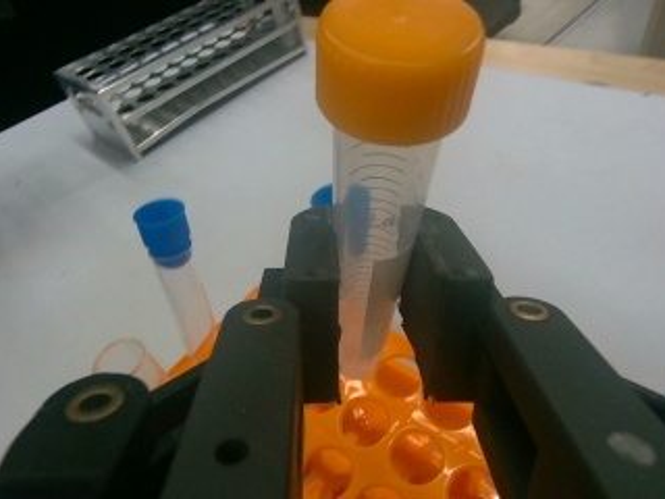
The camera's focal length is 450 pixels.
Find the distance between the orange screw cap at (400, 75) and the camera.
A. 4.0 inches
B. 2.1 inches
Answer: B. 2.1 inches
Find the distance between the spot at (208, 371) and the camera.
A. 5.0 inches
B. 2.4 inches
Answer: B. 2.4 inches
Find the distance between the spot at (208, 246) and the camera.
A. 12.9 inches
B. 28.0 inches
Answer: A. 12.9 inches
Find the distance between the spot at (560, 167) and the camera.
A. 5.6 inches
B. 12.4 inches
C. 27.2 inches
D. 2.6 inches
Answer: B. 12.4 inches
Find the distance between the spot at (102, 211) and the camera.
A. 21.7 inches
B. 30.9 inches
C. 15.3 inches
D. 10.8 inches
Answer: C. 15.3 inches
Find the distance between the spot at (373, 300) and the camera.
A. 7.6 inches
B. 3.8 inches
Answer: B. 3.8 inches
